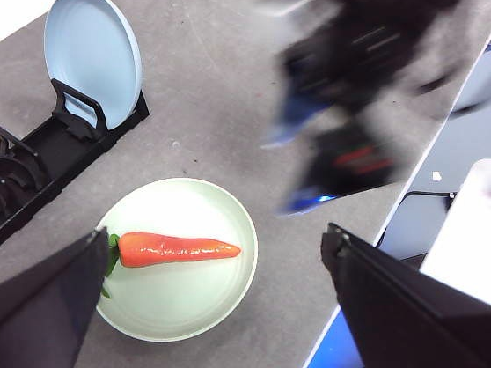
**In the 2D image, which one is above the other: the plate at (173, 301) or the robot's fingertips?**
the robot's fingertips

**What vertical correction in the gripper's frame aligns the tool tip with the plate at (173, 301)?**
23.5 cm down

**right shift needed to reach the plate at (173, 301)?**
no

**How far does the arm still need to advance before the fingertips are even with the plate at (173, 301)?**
24.7 cm

